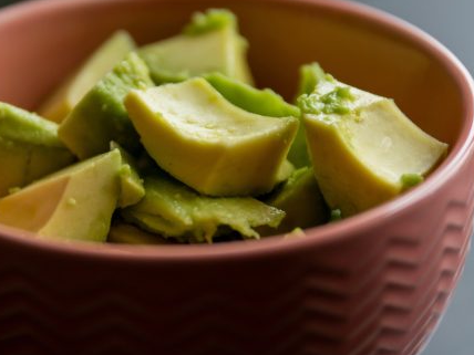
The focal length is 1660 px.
So how far is the pile of avocado cubes at (184, 146) from the avocado chunk at (209, 139), in millimetres? -> 5
I want to know how far the avocado chunk at (209, 139) is from the camera. I need it in millimetres. -> 312
Can you tell how far the pile of avocado cubes at (184, 146) is from the camera, in millimetres? -> 313
Can you tell me which is farther away, the spot at (141, 260) or the spot at (10, 143)? -> spot at (10, 143)
How far does the spot at (213, 226) lie from the point of view of this shot, in millimetres? -> 306
Tell me how far it is between the spot at (10, 143) and the spot at (95, 204). I need it in millimetres. -> 29
